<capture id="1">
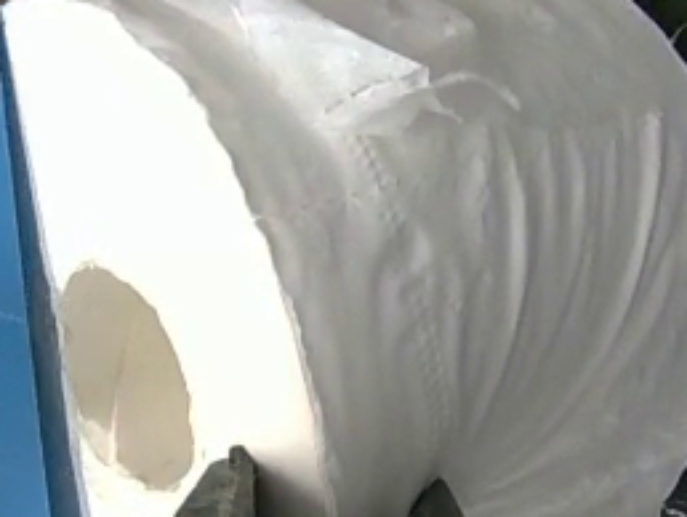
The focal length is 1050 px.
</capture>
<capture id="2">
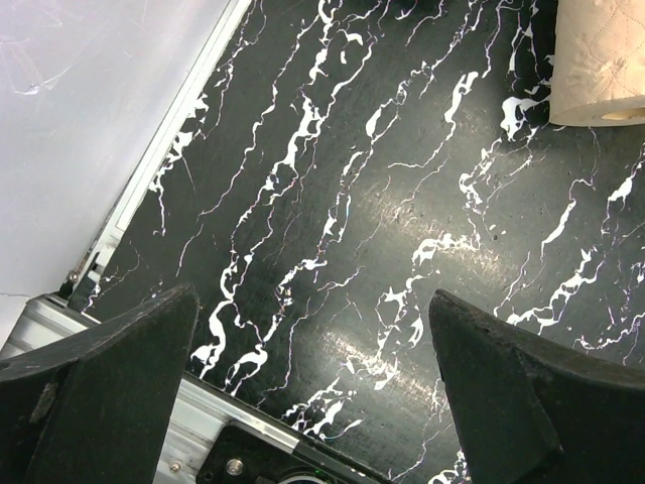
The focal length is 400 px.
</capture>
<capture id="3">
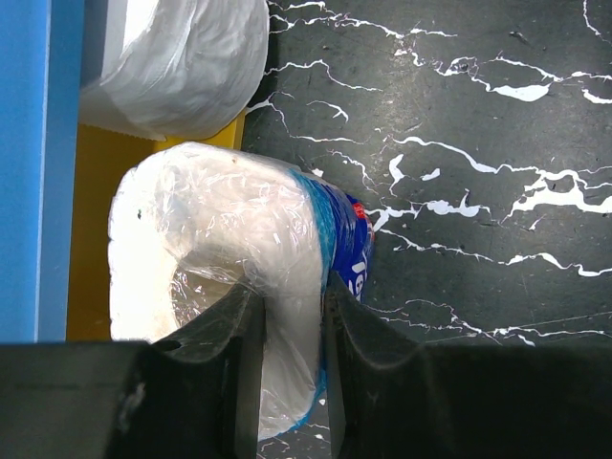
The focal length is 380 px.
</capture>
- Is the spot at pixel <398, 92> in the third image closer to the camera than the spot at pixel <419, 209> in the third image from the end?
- no
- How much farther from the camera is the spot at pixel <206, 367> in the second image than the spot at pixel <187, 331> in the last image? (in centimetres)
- 27.6 cm
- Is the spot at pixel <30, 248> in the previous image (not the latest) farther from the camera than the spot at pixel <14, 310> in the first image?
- yes
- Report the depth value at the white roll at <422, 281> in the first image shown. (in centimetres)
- 13.1 cm
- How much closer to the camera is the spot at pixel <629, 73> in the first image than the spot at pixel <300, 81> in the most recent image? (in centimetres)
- 6.9 cm
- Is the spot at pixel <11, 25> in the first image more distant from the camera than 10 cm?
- yes
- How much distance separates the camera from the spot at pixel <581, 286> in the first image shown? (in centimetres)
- 15.0 cm
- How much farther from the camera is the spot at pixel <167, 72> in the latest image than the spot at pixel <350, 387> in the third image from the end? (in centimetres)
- 2.9 cm
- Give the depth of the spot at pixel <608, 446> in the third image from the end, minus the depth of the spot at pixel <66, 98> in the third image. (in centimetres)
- 4.9 cm
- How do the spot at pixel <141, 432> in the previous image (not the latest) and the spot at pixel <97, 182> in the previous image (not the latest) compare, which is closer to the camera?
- the spot at pixel <141, 432> in the previous image (not the latest)
